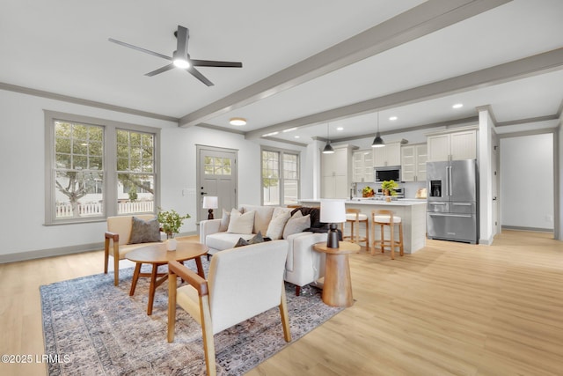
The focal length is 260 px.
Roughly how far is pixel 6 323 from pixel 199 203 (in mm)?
4184

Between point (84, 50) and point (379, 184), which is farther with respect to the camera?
point (379, 184)

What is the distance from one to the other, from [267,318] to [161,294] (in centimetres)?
130

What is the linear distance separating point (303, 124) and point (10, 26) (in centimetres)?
475

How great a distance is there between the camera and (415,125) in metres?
6.88

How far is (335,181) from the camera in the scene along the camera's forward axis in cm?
813

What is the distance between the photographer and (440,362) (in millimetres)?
1754

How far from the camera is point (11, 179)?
4.08 metres

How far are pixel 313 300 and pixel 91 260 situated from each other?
3709 millimetres

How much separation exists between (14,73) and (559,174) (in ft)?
32.5

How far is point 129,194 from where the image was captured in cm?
542

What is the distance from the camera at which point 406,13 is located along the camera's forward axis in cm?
238

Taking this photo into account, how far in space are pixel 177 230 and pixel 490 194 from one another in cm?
594

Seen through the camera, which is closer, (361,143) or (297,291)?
(297,291)

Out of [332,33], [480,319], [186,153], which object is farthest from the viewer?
[186,153]

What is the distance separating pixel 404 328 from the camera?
2180 millimetres

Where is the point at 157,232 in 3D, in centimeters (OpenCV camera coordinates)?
(-174, 61, 364)

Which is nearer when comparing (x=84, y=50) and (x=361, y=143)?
(x=84, y=50)

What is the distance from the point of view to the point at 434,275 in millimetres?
3484

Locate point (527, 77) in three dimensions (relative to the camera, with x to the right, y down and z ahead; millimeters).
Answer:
(3437, -1537, 3648)

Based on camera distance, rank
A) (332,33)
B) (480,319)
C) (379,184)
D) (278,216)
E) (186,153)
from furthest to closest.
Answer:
(379,184) > (186,153) > (278,216) > (332,33) > (480,319)

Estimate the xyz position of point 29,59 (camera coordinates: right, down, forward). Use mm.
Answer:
(-3171, -1616, 3283)

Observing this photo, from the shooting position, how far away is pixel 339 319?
2330mm
